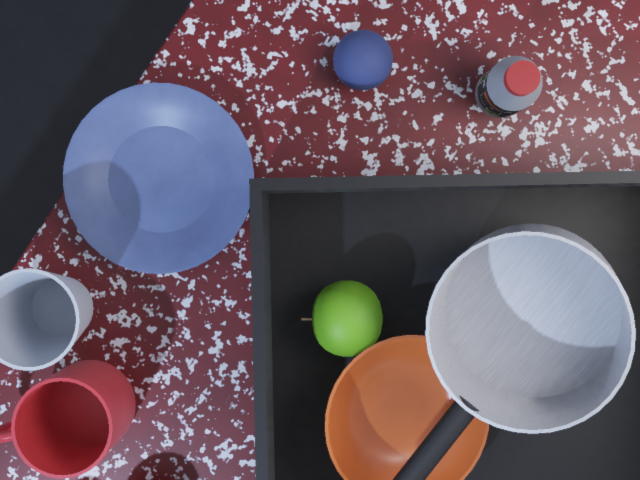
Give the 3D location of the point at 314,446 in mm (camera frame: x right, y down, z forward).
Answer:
(-5, 205, 961)

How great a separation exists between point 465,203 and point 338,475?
297 millimetres

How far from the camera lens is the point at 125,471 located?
964 millimetres

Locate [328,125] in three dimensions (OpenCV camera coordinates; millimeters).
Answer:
(8, -113, 956)

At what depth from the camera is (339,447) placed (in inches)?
36.11

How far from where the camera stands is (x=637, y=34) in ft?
3.128

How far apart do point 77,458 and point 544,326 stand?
0.454 m

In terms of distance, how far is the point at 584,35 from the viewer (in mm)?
953

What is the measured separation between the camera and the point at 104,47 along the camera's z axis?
1.793 m

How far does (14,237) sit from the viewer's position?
1802mm

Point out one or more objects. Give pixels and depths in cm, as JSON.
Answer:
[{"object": "mug", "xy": [71, 419], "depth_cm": 95.9}, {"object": "cup", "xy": [40, 317], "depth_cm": 95.7}]

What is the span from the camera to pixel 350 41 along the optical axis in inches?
35.58

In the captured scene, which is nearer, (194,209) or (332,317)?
(332,317)

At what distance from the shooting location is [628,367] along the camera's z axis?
0.785 m

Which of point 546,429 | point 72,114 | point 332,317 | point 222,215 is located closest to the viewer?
point 546,429

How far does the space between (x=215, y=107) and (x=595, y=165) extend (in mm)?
377

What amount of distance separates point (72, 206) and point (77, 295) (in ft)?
0.347

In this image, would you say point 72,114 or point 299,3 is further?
point 72,114
